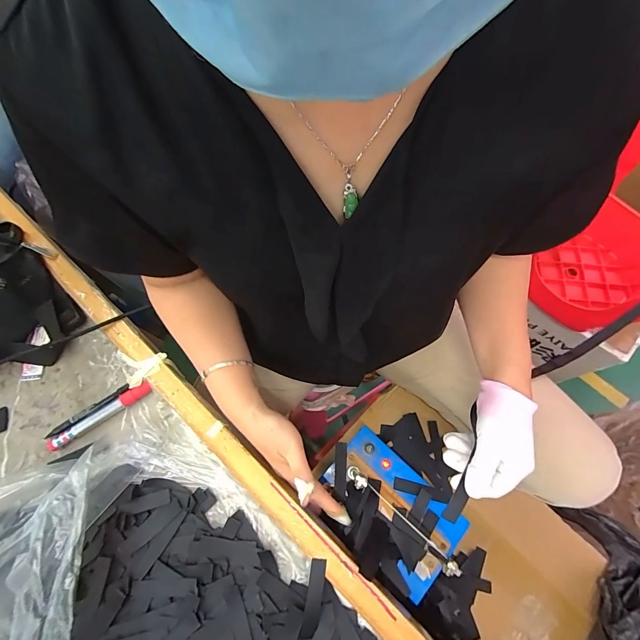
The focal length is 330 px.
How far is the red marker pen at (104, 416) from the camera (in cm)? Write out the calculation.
Opposite edges: (47, 448), (150, 384)
True size parallel to the image plane ≈ 15.2 cm
Size in the image = sqrt((150 - 47)^2 + (448 - 384)^2) = 121 px
Distance from the camera = focal length * true size / size in the image = 330 * 15.2 / 121 = 41.5 cm
